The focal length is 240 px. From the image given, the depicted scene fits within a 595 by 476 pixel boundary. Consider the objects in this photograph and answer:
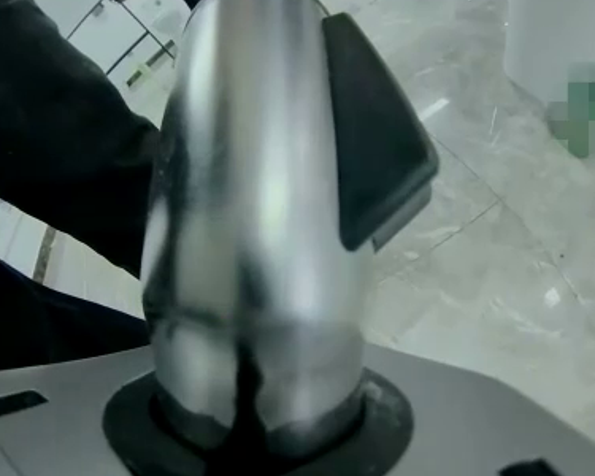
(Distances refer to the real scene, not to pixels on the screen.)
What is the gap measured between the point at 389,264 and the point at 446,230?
0.13 metres

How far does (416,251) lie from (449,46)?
0.69m

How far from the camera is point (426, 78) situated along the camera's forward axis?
568 mm

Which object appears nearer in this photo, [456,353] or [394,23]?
[456,353]

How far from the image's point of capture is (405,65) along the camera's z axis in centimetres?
61.3

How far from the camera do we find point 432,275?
42.0cm

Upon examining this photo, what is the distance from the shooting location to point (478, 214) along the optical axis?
0.41m

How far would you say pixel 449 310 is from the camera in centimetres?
38.7

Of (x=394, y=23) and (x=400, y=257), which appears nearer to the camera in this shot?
(x=400, y=257)

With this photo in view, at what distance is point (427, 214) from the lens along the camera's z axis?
45.8 centimetres

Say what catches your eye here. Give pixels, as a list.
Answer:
- wand (249, 213)
- black catch (376, 140)

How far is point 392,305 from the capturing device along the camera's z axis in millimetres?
432

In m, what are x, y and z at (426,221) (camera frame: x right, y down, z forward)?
(0.254, -0.029, 0.455)

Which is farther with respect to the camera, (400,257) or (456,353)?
(400,257)

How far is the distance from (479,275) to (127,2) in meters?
3.06

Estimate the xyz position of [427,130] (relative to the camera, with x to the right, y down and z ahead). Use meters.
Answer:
(0.320, -0.248, 0.517)

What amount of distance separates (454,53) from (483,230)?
58.2cm

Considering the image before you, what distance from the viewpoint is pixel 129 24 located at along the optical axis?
1449 millimetres
